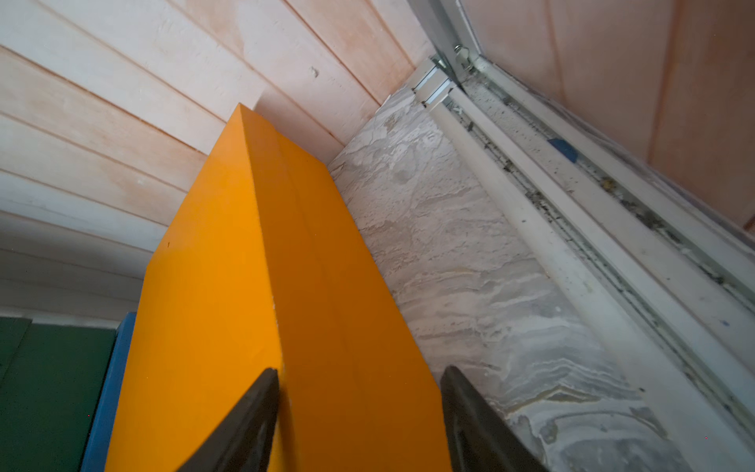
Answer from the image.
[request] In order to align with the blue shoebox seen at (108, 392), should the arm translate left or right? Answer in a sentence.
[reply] Relative to the gripper, the blue shoebox seen at (108, 392) is on the left.
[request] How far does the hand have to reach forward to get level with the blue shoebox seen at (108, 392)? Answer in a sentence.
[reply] For the fingertips to be even with the blue shoebox seen at (108, 392), the arm must advance 131 millimetres.
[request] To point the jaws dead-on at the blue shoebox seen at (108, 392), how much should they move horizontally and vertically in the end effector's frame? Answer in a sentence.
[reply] Aligning the claw with the blue shoebox seen at (108, 392) in the gripper frame takes 296 millimetres to the left and 203 millimetres down.
